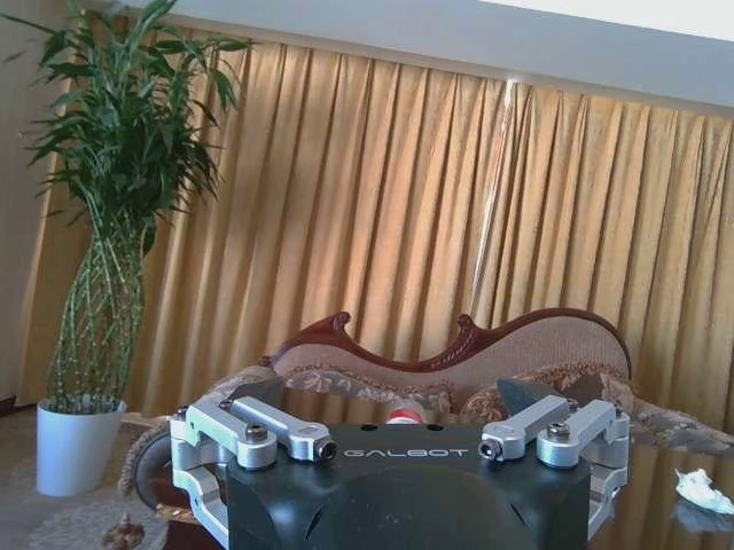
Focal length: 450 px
- Given the surface at column 567, row 122 and the surface at column 162, row 157, return the one closer to the camera.
= surface at column 162, row 157
- Given the surface at column 268, row 281 and the surface at column 69, row 519, return the one closer to the camera.
= surface at column 69, row 519
- how far apart the surface at column 69, row 519 and the surface at column 268, row 281
Give it in centimeters. Round it.
= 142
- Is the surface at column 279, row 143 nearer than 390 cm to the camera or not? (Y/N)
= Y
